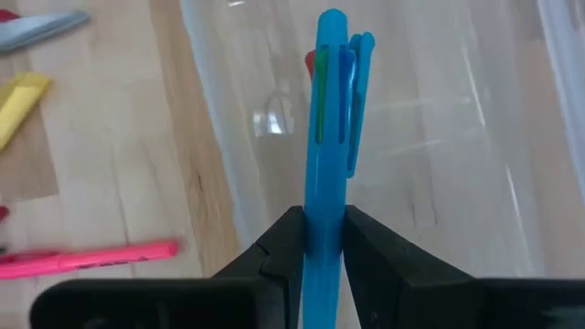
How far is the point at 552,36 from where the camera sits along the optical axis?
130 mm

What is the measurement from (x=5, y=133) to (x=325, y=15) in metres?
0.210

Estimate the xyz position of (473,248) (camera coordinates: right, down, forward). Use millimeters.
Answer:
(87, 39, 143)

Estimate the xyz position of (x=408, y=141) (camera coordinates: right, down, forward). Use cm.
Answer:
(5.6, -1.3, 14.5)

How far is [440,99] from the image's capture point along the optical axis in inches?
5.53

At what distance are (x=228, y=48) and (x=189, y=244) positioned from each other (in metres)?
0.112

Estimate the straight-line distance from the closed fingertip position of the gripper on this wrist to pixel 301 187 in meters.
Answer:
0.049

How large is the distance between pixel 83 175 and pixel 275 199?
12.3cm

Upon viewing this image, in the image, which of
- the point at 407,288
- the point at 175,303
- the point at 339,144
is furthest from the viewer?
the point at 339,144

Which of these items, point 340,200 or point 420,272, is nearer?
point 420,272

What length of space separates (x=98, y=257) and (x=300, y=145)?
0.452 ft

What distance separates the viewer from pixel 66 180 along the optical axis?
18.5 cm

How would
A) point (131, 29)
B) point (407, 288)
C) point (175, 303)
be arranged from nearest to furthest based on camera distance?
point (175, 303) → point (407, 288) → point (131, 29)

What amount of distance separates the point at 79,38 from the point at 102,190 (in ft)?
0.300

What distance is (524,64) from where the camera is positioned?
0.435 ft

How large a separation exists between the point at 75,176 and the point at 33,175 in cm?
3.2

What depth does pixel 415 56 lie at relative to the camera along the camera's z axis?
0.463 feet

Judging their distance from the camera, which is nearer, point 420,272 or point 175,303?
point 175,303

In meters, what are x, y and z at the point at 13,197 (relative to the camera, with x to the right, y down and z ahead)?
(-0.184, 0.020, 0.194)

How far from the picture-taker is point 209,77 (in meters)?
0.161

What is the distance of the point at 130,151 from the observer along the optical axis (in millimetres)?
174

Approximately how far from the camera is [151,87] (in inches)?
6.64

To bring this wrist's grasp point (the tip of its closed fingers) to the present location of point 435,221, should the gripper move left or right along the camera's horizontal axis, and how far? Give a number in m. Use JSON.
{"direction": "right", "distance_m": 0.059}

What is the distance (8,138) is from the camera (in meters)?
0.186

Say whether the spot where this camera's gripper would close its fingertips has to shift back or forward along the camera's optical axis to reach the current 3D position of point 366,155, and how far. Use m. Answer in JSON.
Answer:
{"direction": "forward", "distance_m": 0.040}

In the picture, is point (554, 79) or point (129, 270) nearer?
point (554, 79)

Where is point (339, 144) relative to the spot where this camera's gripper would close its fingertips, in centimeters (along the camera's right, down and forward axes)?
(0.4, -2.6, -1.6)
